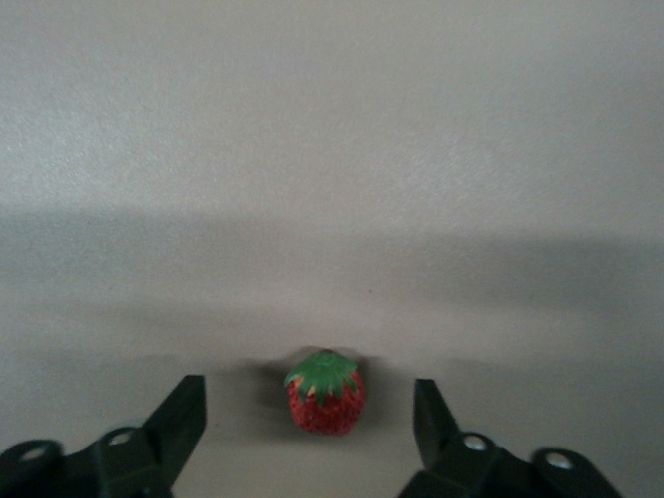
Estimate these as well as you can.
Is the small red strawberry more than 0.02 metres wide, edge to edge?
Yes.

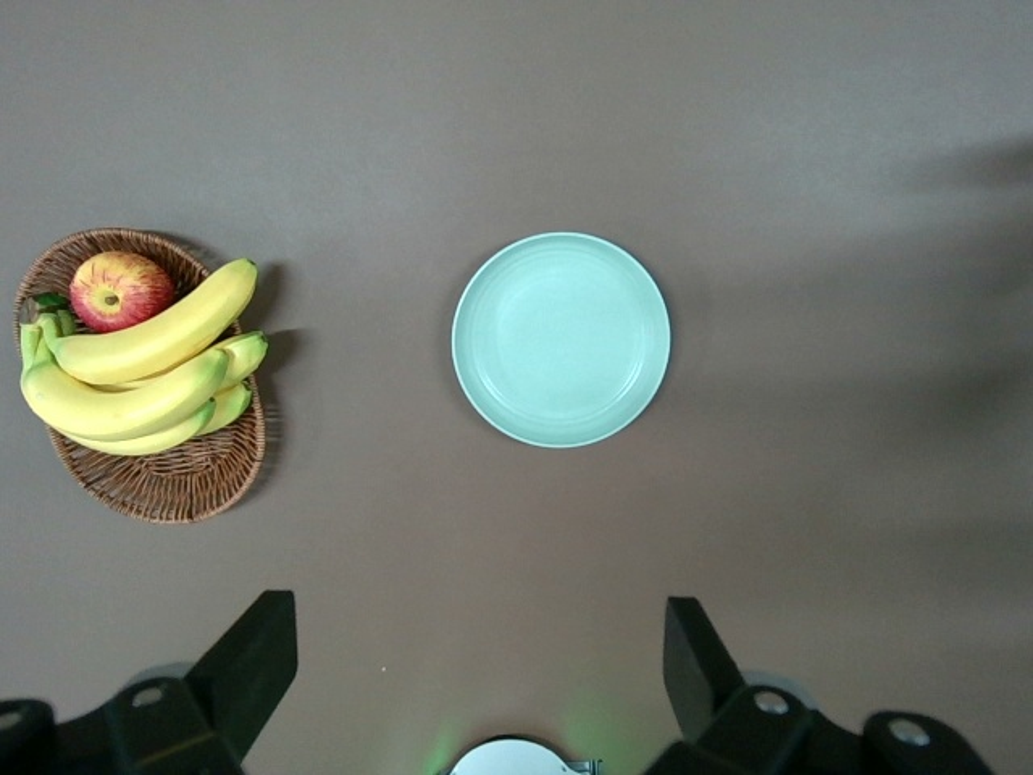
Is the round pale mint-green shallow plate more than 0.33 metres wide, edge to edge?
No.

